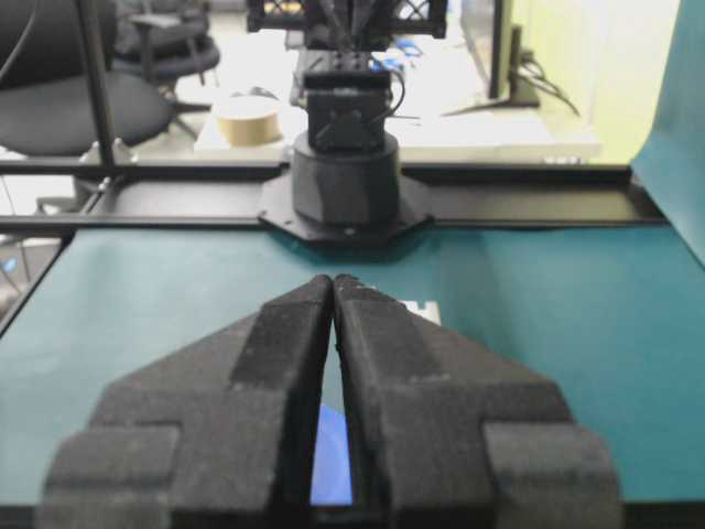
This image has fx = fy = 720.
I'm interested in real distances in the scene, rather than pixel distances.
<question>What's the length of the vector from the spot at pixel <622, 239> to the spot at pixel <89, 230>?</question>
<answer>About 60.7 cm</answer>
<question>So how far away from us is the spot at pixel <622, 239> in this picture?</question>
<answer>About 81.3 cm</answer>
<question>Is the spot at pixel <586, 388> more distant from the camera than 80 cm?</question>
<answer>Nope</answer>
